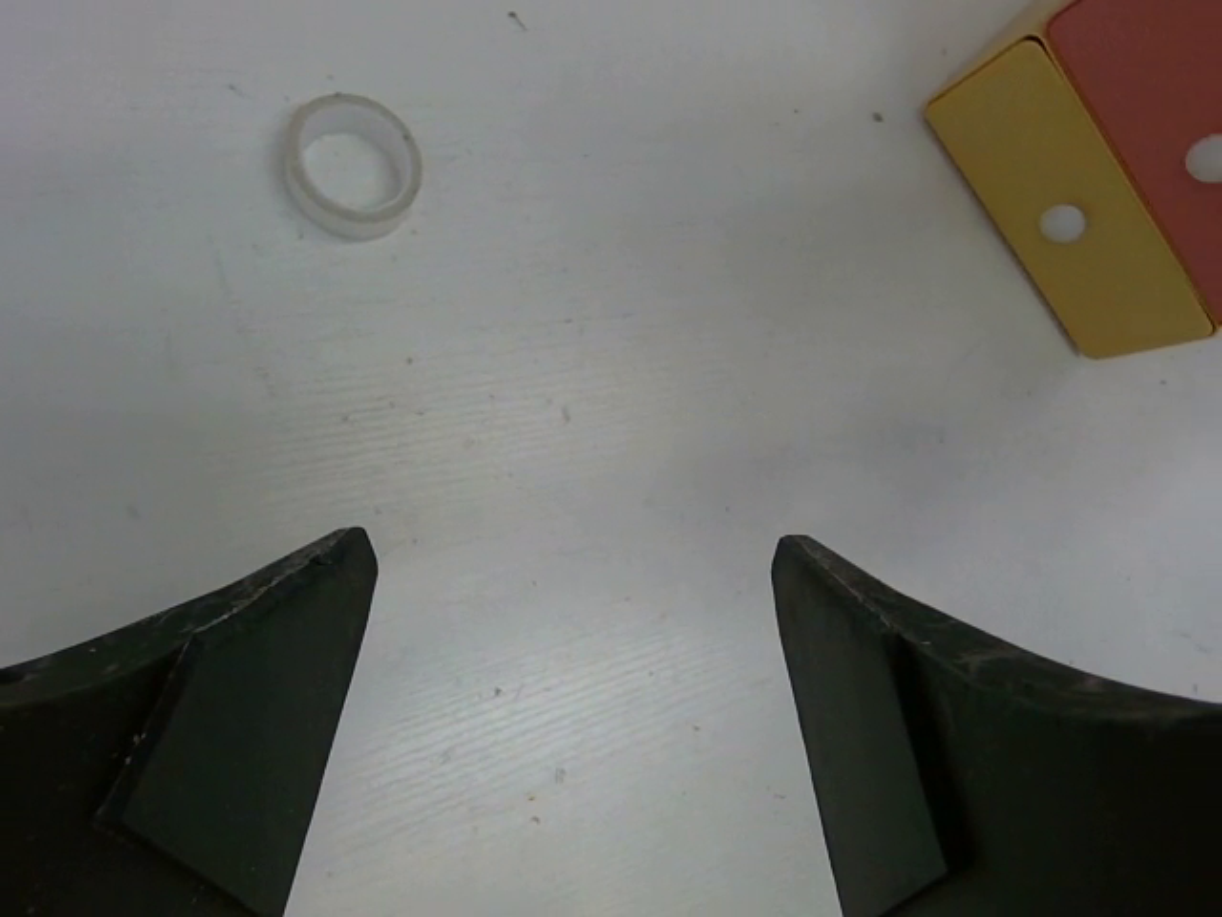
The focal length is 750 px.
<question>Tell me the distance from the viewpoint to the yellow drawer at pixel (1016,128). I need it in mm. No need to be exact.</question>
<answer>The yellow drawer at pixel (1016,128) is at a depth of 385 mm.</answer>
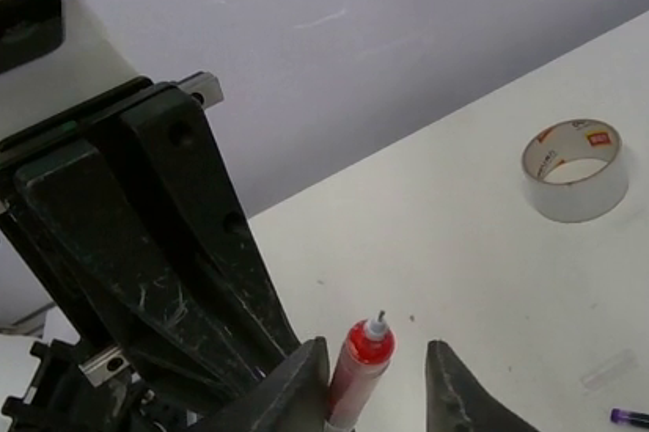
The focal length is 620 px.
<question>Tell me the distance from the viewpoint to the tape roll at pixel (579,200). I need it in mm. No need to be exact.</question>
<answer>The tape roll at pixel (579,200) is at a depth of 509 mm.</answer>
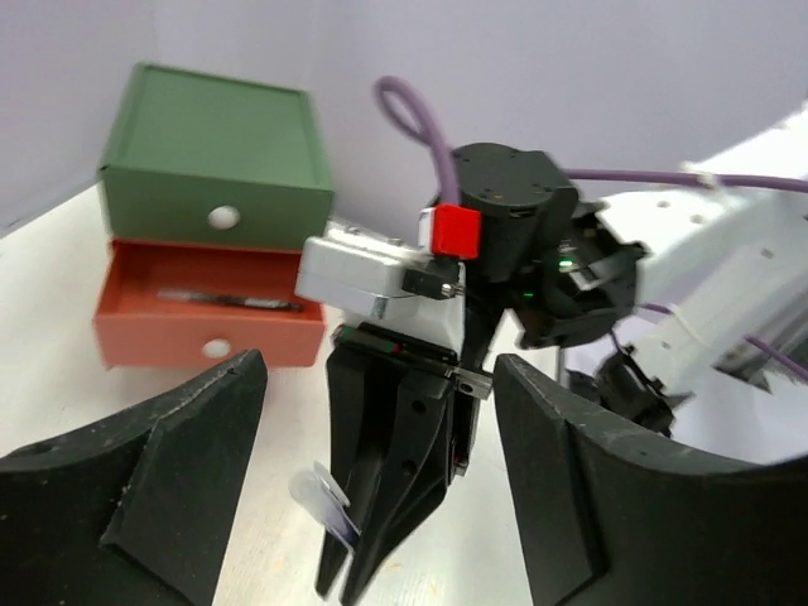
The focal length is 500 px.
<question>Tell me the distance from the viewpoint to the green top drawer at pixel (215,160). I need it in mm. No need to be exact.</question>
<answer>The green top drawer at pixel (215,160) is at a depth of 421 mm.</answer>
